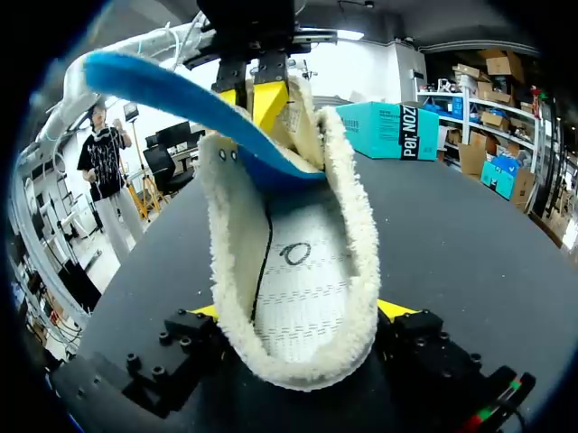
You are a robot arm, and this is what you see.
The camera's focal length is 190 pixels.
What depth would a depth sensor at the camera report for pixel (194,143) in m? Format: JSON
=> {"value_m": 2.529}
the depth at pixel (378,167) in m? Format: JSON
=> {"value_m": 0.358}
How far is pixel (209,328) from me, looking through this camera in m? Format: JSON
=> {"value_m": 0.066}
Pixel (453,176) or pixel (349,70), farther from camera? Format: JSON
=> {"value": "pixel (349,70)"}
